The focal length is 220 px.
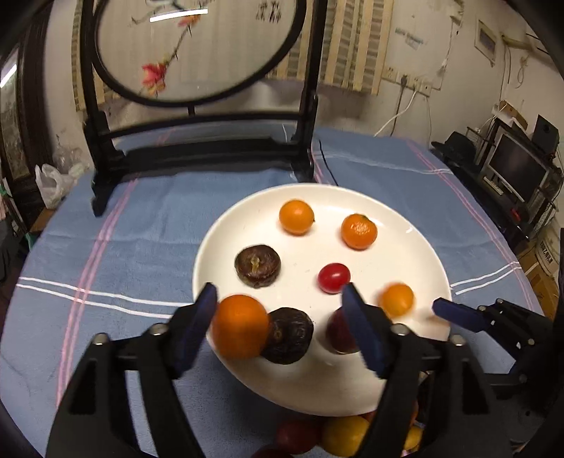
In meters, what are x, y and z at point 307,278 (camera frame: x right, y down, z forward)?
(0.029, 0.046, 0.212)

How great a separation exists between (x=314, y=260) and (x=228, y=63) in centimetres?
27.8

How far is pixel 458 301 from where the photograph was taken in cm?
19.3

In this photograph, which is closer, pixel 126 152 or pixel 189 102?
pixel 189 102

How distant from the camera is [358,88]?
0.728m

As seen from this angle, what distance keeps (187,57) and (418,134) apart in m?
1.261

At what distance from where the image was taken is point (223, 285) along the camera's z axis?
189 mm

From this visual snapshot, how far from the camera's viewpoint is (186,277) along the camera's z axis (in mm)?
206

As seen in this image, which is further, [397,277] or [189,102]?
[189,102]

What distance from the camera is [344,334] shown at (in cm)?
13.9

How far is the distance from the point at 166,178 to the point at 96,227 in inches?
5.64

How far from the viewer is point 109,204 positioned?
0.272 metres

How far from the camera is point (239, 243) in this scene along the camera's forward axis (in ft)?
0.744

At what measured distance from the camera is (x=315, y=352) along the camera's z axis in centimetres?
15.7

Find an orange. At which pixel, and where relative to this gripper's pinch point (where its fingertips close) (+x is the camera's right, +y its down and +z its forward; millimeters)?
(239,326), offset (-24, 24, -6)

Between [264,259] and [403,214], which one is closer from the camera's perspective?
[264,259]

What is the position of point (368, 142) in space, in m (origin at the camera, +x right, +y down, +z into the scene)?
(0.237, -0.235, 0.503)

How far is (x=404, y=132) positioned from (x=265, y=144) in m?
1.065
